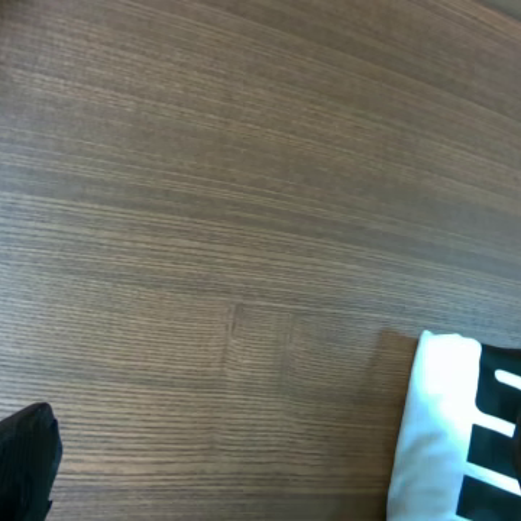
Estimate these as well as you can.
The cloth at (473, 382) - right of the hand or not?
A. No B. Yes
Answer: B
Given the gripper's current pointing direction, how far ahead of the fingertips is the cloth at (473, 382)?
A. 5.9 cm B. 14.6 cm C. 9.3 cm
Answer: B
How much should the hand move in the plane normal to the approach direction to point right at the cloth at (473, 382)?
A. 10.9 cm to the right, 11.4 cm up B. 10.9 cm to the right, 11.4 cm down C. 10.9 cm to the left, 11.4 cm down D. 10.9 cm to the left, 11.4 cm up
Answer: B
